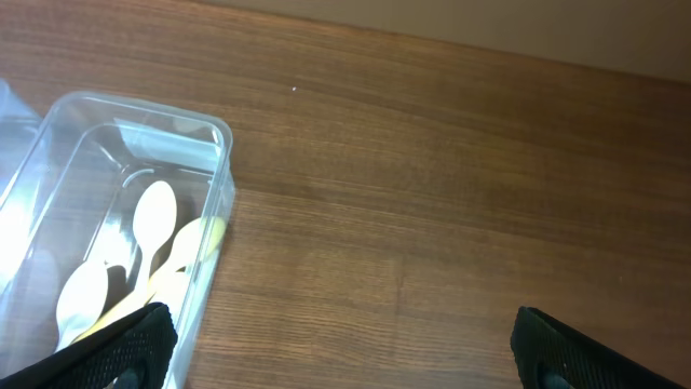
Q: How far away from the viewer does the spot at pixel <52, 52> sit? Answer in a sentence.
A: Relative to the camera, the spot at pixel <52, 52> sits at a depth of 380 millimeters.
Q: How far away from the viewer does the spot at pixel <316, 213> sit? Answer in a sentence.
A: Relative to the camera, the spot at pixel <316, 213> sits at a depth of 356 millimeters.
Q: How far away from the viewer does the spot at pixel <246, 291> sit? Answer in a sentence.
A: Relative to the camera, the spot at pixel <246, 291> sits at a depth of 321 millimeters.
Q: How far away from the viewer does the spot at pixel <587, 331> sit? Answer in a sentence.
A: Relative to the camera, the spot at pixel <587, 331> sits at a depth of 351 millimeters.
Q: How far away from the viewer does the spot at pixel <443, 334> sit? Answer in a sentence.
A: Relative to the camera, the spot at pixel <443, 334> sits at a depth of 331 millimeters.
